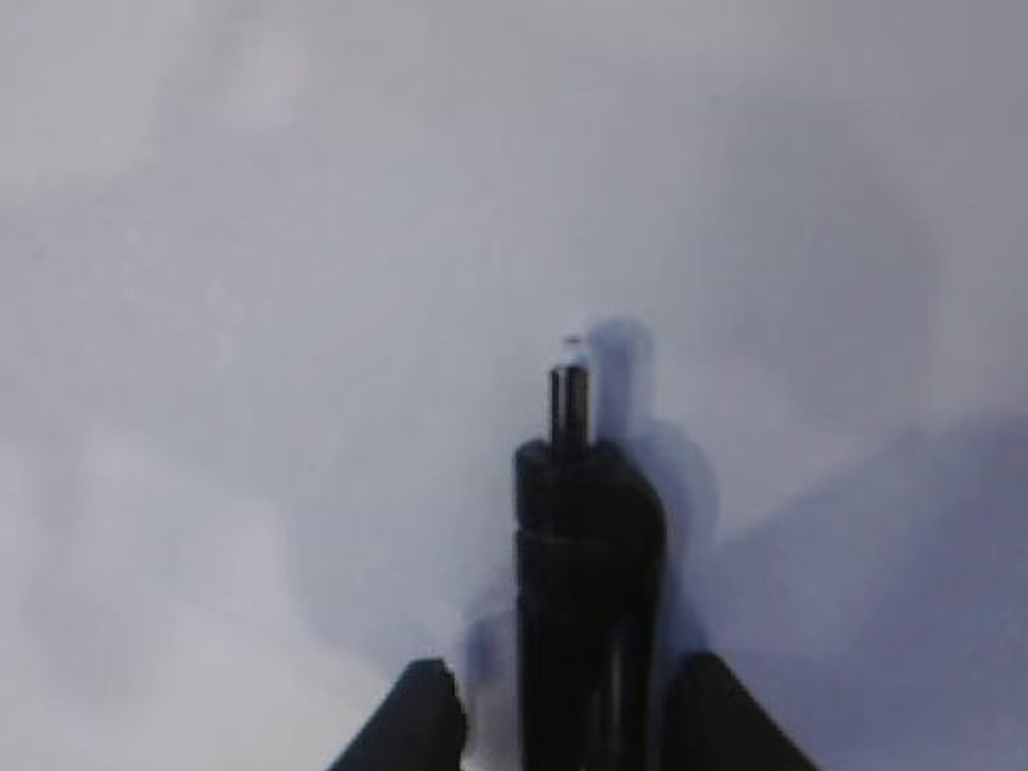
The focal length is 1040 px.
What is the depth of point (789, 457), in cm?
11.0
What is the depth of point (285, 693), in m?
0.131
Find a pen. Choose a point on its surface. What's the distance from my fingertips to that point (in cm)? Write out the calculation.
Where the fingertips would meet: at (552, 687), depth ≈ 12.1 cm
Pen: at (589, 515), depth ≈ 10.7 cm
Forward = object depth − fingertip depth = 10.7 − 12.1 = -1.4 cm
Right of the fingertips ≈ 0.4 cm
Down from the fingertips ≈ -2.1 cm
Straight-line distance = √(forward² + right² + down²) = √((-1.4)² + 0.4² + (-2.1)²) = 2.6 cm
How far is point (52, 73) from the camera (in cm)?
11.0
